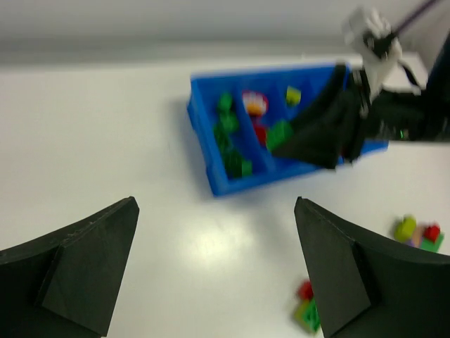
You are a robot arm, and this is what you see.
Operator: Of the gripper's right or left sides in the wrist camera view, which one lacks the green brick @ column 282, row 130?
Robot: left
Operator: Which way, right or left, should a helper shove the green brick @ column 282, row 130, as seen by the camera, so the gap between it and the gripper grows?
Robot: right
